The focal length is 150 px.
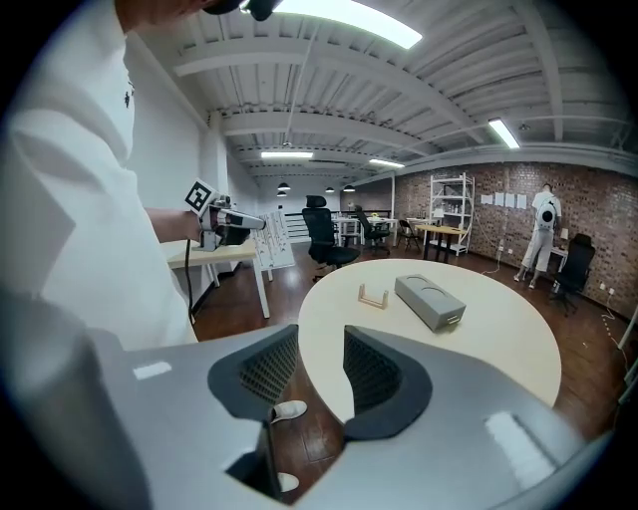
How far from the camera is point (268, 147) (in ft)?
11.683

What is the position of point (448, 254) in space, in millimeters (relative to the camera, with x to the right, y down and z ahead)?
(2332, 24, 2307)

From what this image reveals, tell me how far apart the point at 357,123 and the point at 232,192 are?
3.296 metres

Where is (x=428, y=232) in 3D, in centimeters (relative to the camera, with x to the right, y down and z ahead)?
(204.3, -39.7, 253.3)

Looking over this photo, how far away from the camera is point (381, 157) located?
439.6 cm

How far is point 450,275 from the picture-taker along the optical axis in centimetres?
64.7

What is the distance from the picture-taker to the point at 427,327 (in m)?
0.365

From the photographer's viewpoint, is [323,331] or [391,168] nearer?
[323,331]

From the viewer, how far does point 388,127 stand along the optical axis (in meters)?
2.659

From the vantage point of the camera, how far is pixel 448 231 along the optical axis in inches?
81.12

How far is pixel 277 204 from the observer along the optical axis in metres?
5.435

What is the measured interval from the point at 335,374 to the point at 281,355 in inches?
10.72

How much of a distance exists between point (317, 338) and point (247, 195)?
525.3 cm

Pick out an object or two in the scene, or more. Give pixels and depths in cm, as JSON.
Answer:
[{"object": "holder", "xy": [373, 298], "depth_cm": 51.6}]

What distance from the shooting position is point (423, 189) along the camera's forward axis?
411.5cm

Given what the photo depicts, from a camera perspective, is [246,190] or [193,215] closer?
[193,215]

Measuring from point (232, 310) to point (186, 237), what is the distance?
65.02 inches

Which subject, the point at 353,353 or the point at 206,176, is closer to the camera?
the point at 353,353
